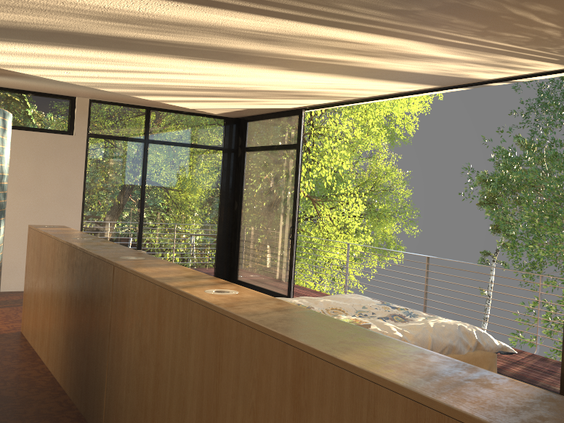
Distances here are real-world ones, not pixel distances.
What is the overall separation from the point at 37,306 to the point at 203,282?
304 centimetres

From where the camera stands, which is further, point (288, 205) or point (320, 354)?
point (288, 205)

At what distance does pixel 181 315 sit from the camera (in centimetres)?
271

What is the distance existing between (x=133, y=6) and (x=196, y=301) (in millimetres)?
1168

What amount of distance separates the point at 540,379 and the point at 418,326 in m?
1.75

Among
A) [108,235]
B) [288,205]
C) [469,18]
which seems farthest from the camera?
[108,235]

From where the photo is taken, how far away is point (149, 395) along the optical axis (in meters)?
3.01

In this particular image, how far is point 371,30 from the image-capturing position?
2494 millimetres

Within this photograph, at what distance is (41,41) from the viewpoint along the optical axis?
2.43 meters

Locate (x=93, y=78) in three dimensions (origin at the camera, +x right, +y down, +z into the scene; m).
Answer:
(-1.03, -0.74, 3.65)

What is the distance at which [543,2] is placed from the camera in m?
2.09

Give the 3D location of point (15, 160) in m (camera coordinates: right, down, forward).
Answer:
(-3.24, -0.63, 8.24)

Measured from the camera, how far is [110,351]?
3.59 meters

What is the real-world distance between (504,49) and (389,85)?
1984 mm

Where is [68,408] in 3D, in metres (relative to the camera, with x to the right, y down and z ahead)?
(-1.30, 1.21, 4.15)

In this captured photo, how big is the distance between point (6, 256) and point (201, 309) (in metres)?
6.48

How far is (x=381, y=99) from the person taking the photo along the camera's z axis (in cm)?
678

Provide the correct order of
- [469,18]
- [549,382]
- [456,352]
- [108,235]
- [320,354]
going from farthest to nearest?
[108,235] → [549,382] → [456,352] → [469,18] → [320,354]

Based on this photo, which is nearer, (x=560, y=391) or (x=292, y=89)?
(x=560, y=391)

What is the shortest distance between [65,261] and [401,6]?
3407 millimetres

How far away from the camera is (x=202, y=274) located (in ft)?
10.7

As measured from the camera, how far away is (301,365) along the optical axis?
73.4 inches

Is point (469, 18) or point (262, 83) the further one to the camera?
point (262, 83)
